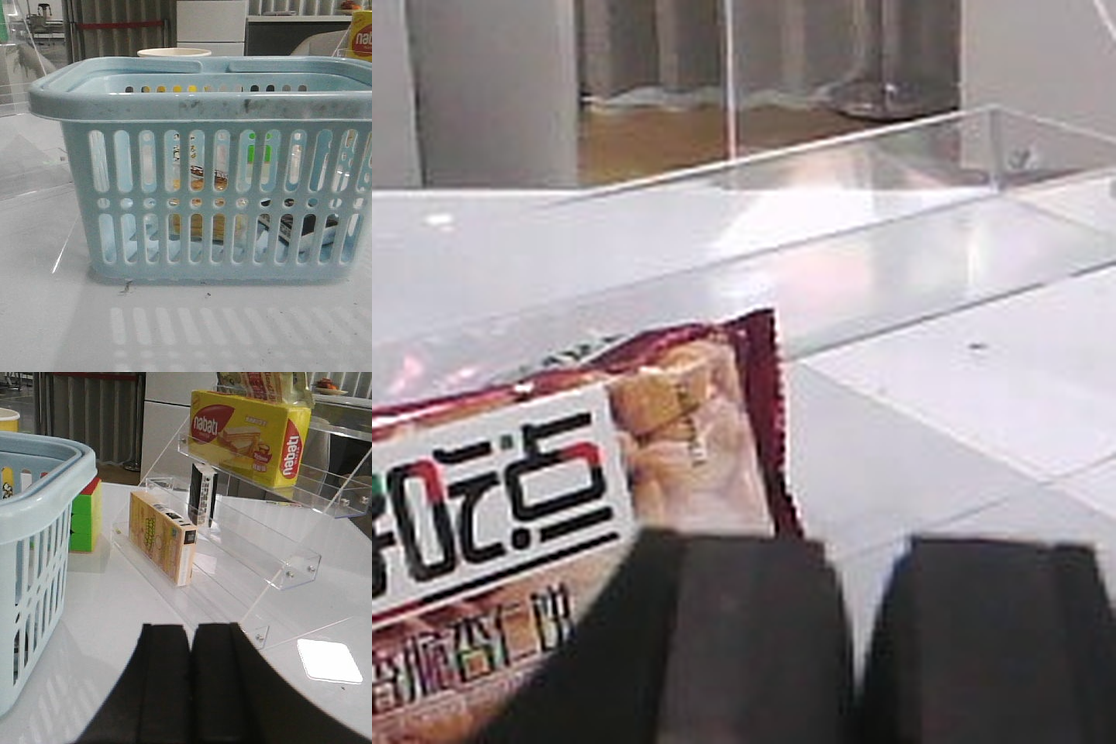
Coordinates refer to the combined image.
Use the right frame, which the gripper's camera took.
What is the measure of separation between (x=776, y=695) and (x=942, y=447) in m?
0.542

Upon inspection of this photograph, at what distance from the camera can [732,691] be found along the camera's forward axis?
9.5 centimetres

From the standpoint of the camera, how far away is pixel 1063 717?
9.1 cm

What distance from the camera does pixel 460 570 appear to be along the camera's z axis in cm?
35.9

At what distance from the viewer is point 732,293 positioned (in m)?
0.428

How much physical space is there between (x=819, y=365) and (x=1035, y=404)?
0.307ft

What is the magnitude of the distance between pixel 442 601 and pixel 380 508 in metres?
0.023

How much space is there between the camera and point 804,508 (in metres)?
0.595

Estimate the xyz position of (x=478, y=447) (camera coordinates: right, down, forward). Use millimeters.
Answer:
(-53, 15, 361)

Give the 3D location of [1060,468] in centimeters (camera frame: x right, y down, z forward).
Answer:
(11.1, 3.4, 61.5)

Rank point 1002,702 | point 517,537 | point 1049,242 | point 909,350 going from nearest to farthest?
point 1002,702
point 517,537
point 1049,242
point 909,350

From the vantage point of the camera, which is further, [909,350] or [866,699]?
[909,350]

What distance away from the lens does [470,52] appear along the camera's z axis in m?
1.639

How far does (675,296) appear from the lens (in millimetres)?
419

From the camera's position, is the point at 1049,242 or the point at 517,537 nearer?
the point at 517,537

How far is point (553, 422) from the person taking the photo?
37.0cm

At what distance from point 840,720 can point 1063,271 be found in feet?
1.398
